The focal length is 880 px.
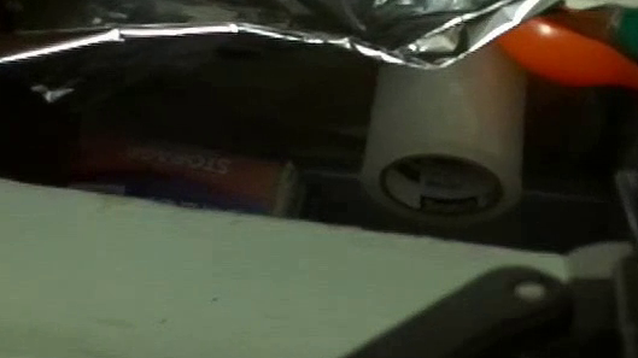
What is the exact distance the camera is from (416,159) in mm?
298

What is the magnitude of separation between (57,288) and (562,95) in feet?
0.574

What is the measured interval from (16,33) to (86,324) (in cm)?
11.7

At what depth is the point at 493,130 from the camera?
0.289 m

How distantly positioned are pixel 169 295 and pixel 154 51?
0.335 ft

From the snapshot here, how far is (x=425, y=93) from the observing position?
0.947 feet

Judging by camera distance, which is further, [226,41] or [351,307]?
[226,41]

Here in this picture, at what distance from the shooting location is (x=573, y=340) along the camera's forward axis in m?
0.118

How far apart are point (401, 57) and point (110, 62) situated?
0.352ft

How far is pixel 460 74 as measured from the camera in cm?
28.7

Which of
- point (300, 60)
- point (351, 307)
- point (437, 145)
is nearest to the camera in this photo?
point (351, 307)

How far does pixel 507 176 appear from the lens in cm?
29.3

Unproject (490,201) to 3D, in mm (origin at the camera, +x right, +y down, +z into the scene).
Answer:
(60, 8, 307)

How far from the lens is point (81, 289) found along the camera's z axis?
0.247 meters

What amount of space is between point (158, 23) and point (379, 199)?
0.303ft

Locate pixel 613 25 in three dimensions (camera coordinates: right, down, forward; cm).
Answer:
(9.5, -5.0, 27.4)

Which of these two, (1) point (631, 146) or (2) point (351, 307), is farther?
(1) point (631, 146)

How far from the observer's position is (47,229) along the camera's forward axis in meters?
0.259

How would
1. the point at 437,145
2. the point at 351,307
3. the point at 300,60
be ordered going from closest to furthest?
the point at 351,307
the point at 437,145
the point at 300,60

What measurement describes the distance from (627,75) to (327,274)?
0.405ft

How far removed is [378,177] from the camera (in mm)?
307

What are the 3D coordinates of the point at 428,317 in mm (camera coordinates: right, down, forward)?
(14, 18, 114)
